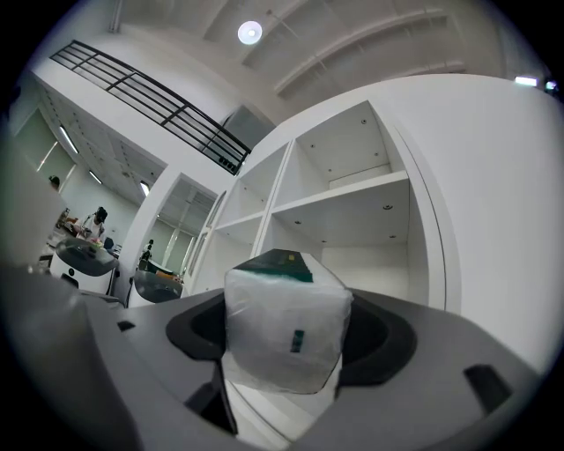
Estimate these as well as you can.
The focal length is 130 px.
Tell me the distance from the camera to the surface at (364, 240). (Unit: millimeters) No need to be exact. 305 millimeters
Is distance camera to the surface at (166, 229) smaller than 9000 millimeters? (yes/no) Yes
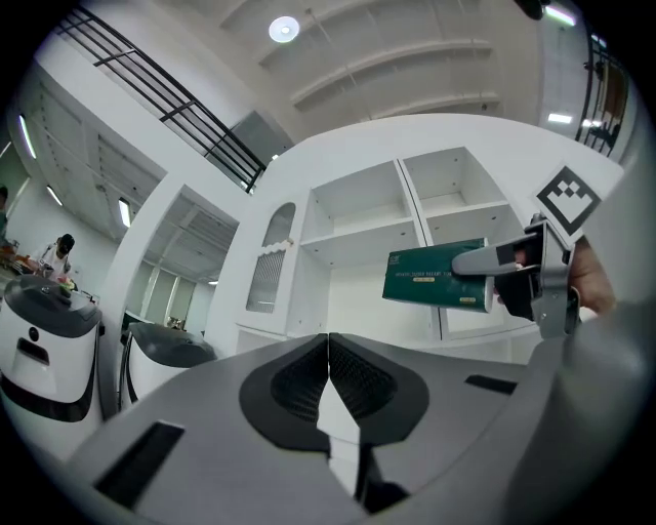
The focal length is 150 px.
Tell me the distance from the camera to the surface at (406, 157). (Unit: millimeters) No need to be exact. 489 millimeters
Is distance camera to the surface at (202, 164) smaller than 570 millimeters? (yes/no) No
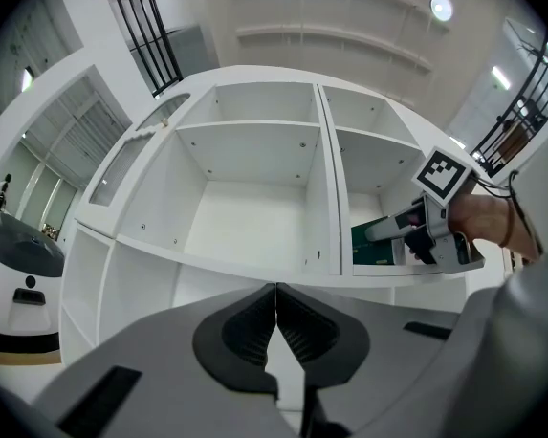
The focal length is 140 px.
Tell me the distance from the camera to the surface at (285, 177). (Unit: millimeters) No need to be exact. 468 millimeters
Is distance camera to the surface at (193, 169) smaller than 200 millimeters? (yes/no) No
